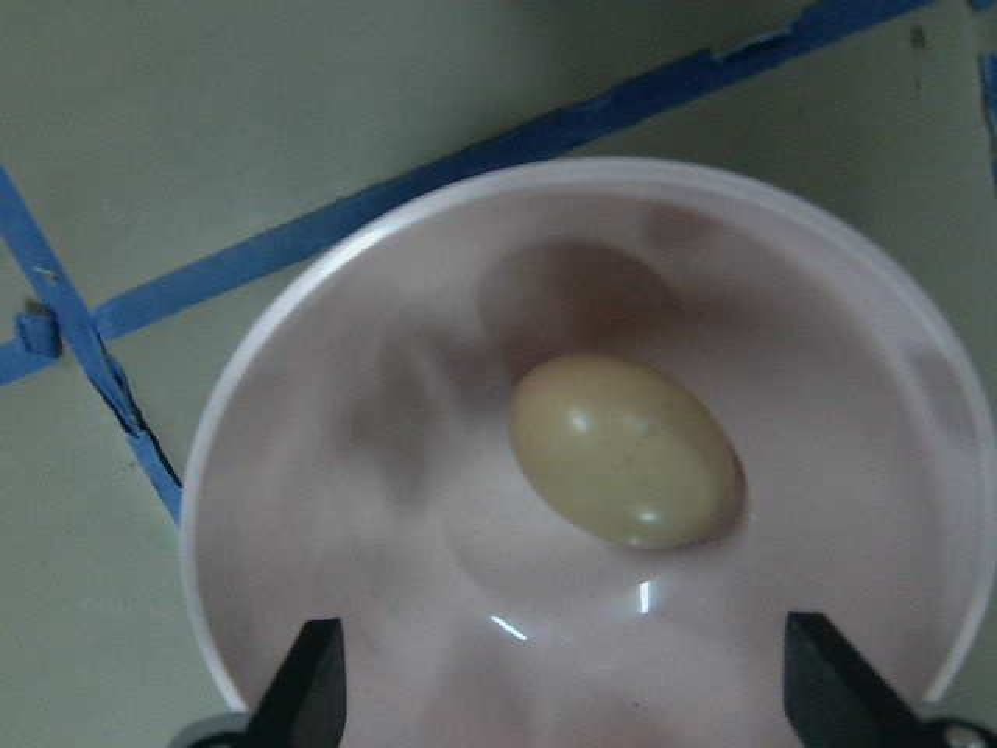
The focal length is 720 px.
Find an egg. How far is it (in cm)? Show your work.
Location: (625, 452)
Edge pixels: (508, 413), (733, 488)
Size in pixels = sqrt((733 - 508)^2 + (488 - 413)^2) = 237 px
Real size: about 5.5 cm
Distance from the camera = focal length * real size / size in pixels = 720 * 5.5 / 237 = 16.7 cm
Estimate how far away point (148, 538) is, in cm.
20.7
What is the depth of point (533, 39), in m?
0.169
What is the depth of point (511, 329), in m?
0.182
